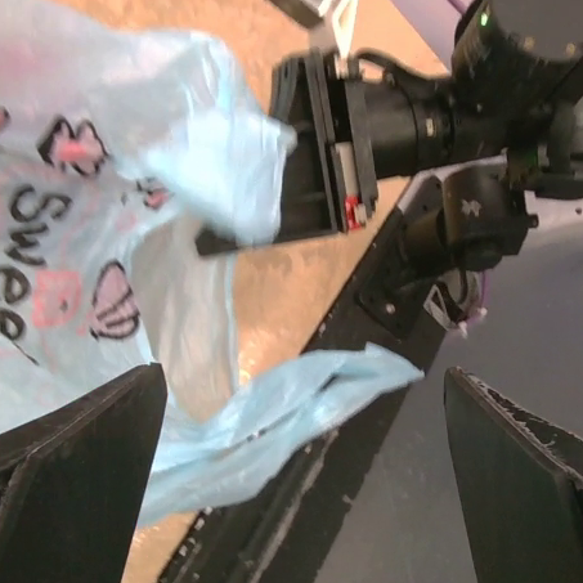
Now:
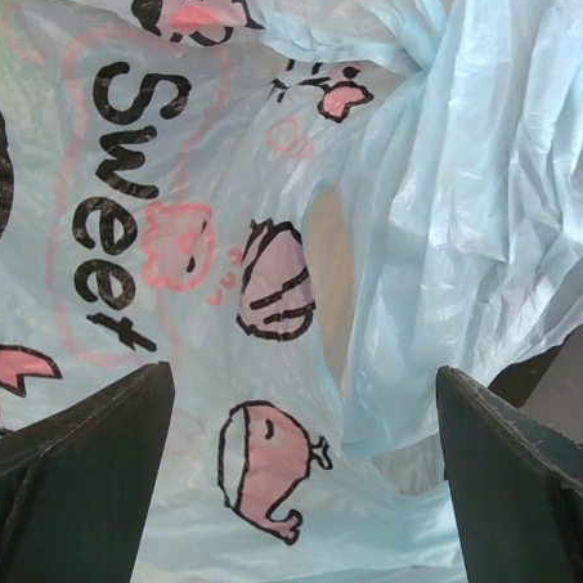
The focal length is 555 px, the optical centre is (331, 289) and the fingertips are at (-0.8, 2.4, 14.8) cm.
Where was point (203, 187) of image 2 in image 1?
[76, 261]
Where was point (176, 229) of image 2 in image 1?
[57, 287]
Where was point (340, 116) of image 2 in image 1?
[156, 204]
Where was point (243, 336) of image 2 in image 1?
[94, 341]
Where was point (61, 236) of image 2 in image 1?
out of view
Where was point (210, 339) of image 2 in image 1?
[75, 356]
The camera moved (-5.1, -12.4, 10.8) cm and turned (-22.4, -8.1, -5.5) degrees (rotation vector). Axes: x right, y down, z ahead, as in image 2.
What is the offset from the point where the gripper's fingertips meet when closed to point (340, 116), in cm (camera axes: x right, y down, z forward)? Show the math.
Same point in image 1: (156, 204)
Lens distortion: small
Without the rotation = (156, 204) rotated by (22.4, 8.1, 5.5) degrees = (241, -54)
Shift in y = -54 - 116 = -170 px
Pixels from centre = -54 - 289 = -343 px
Depth = (focal length * move down - pixels from centre * move ahead) / shift = (555 * (-12.4) - (-343) * 10.8) / (-170) = (-6882 - (-3704.4)) / (-170) = -3177.6 / (-170) = 18.7 cm
Right of the camera = (x - centre x) * depth / focal length = (340 - 331) * 18.7 / 555 = 0.3 cm
Down from the camera = (y - centre y) * depth / focal length = (116 - 289) * 18.7 / 555 = -5.8 cm
From the fingertips = (right, down, depth) - fingertips = (0.3, -5.8, 18.7) - (-0.8, 2.4, 14.8) = (1.1, -8.2, 3.9) cm
Would closing now pinch that exact spot? no
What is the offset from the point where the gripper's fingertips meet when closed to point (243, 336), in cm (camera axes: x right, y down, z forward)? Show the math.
Same point in image 1: (94, 341)
Lens distortion: small
Without the rotation = (94, 341) rotated by (22.4, 8.1, 5.5) degrees = (181, 102)
Shift in y = 102 - 336 = -234 px
Pixels from centre = 102 - 289 = -187 px
Depth = (focal length * move down - pixels from centre * move ahead) / shift = (555 * (-12.4) - (-187) * 10.8) / (-234) = (-6882 - (-2019.6)) / (-234) = -4862.4 / (-234) = 20.8 cm
Right of the camera = (x - centre x) * depth / focal length = (243 - 331) * 20.8 / 555 = -3.3 cm
Down from the camera = (y - centre y) * depth / focal length = (336 - 289) * 20.8 / 555 = 1.8 cm
From the fingertips = (right, down, depth) - fingertips = (-3.3, 1.8, 20.8) - (-0.8, 2.4, 14.8) = (-2.5, -0.6, 6.0) cm
Would closing now pinch that exact spot? no
